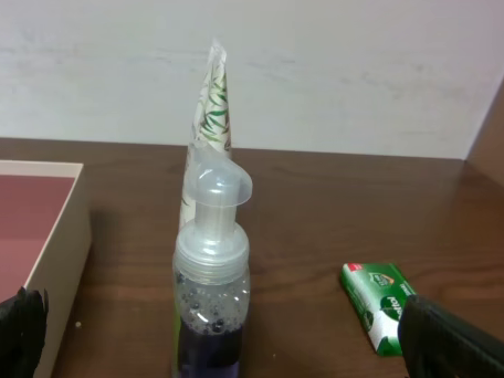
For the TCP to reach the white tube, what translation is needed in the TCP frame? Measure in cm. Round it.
Left by 1 cm, up by 2 cm, forward by 18 cm

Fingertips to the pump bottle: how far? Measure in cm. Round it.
Around 10 cm

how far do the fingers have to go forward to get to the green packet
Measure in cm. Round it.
Around 16 cm

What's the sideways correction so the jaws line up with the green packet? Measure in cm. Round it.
Right by 13 cm

